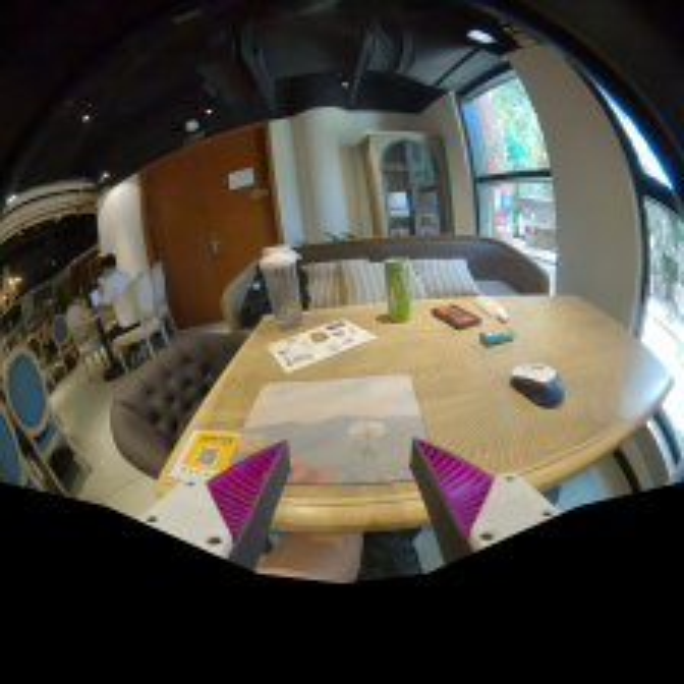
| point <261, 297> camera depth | 141.4 cm |
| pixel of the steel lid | Can't see any steel lid |
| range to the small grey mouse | 32.3 cm |
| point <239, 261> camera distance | 299.1 cm |
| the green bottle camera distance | 62.6 cm |
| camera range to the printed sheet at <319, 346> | 58.8 cm |
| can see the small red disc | Nope |
